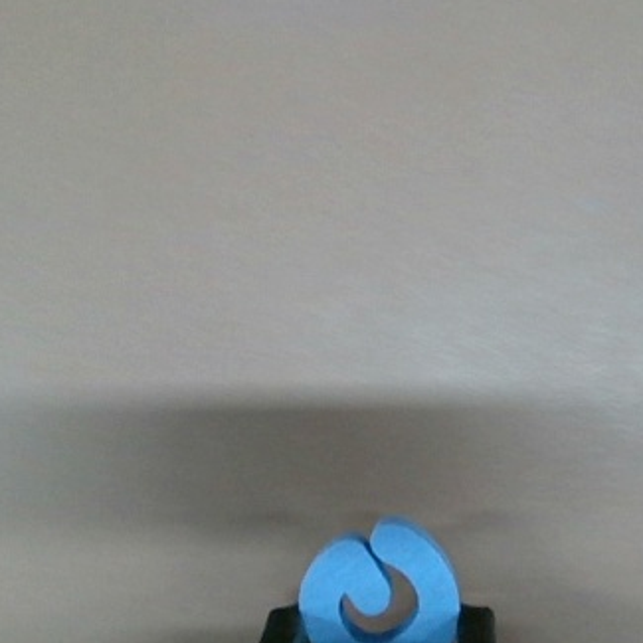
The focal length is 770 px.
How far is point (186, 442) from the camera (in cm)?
17.4
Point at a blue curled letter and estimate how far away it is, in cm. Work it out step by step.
Position in the image: (378, 604)
Opposite edges: (307, 636), (454, 578)
Size in pixels = sqrt((454 - 307)**2 + (636 - 578)**2) = 158 px
Actual size ~ 3.0 cm
Depth = focal length * actual size / size in pixels = 770 * 3.0 / 158 = 14.6 cm
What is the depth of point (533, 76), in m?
0.179
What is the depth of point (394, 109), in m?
0.179
